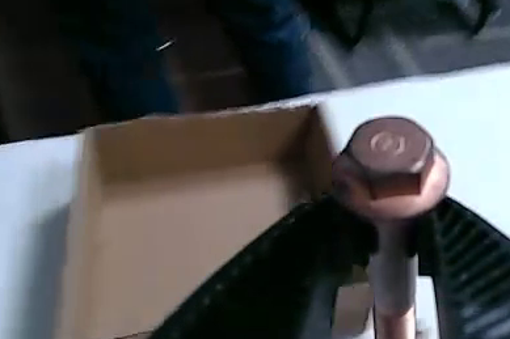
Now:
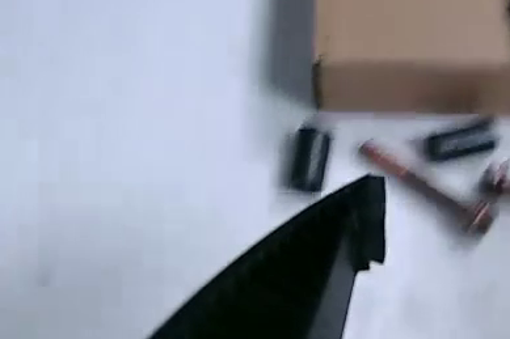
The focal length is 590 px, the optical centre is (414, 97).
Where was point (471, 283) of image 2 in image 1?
out of view
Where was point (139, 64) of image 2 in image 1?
out of view
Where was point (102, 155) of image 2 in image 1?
out of view
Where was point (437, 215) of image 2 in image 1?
out of view
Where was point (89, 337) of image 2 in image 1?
out of view
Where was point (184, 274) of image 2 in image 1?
out of view
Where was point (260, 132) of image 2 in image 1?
out of view
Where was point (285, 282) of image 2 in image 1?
on the gripper
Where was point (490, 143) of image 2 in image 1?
out of view
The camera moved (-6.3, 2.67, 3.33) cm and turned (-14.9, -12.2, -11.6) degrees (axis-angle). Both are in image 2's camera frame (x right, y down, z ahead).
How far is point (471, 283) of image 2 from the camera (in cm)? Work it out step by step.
In image 1: out of view, so can't triangulate
Estimated depth: about 27.0 cm
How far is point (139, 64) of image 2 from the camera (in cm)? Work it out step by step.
In image 1: out of view, so can't triangulate
Estimated depth: about 32.4 cm
